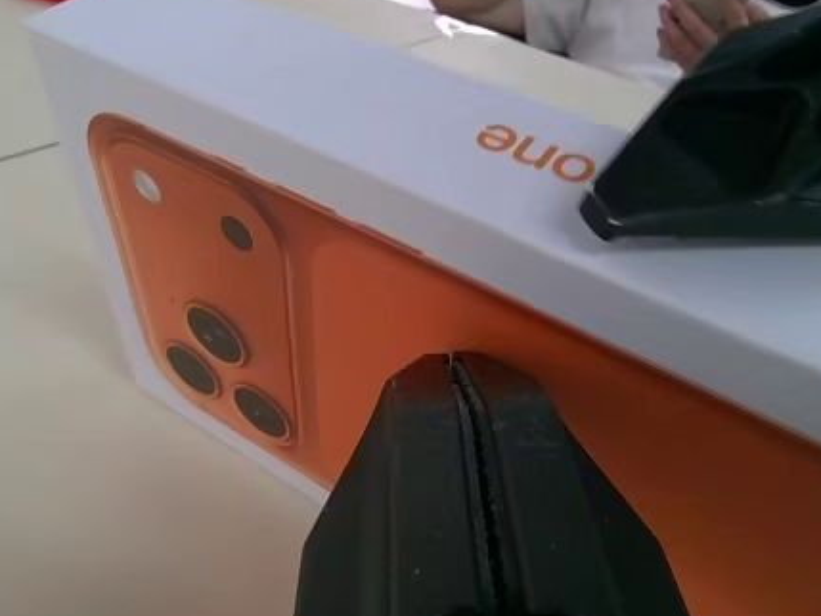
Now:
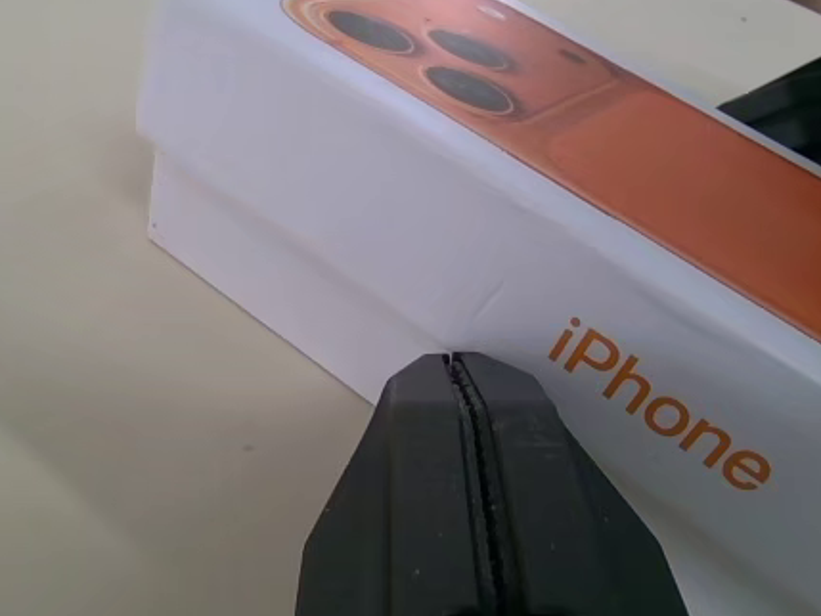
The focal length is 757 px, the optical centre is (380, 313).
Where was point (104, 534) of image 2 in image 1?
[217, 450]
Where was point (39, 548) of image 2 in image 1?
[183, 455]
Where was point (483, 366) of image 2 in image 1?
on the gripper
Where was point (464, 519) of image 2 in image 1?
on the gripper
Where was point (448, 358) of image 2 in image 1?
on the gripper
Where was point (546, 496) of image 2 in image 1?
on the gripper
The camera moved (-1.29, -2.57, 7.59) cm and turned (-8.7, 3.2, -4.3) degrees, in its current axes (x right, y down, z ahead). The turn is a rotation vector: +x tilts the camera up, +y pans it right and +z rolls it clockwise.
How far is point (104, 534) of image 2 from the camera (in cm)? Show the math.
In image 1: (217, 450)
Lens distortion: small
Corrected for the turn = (217, 450) rotated by (8.7, -3.2, 4.3) degrees = (169, 321)
Disparity in y = 321 - 534 = -213 px
Pixels from centre = 321 - 313 = 8 px
Depth = (focal length · move down - pixels from centre · move ahead) / disparity = (757 · (-2.57) - 8 · 7.59) / (-213) = (-1945.49 - 60.72) / (-213) = -2006.21 / (-213) = 9.4 cm
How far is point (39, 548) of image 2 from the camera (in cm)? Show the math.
In image 1: (183, 455)
Lens distortion: small
Corrected for the turn = (183, 455) rotated by (8.7, -3.2, 4.3) degrees = (135, 323)
Disparity in y = 323 - 548 = -225 px
Pixels from centre = 323 - 313 = 10 px
Depth = (focal length · move down - pixels from centre · move ahead) / disparity = (757 · (-2.57) - 10 · 7.59) / (-225) = (-1945.49 - 75.9) / (-225) = -2021.39 / (-225) = 9.0 cm
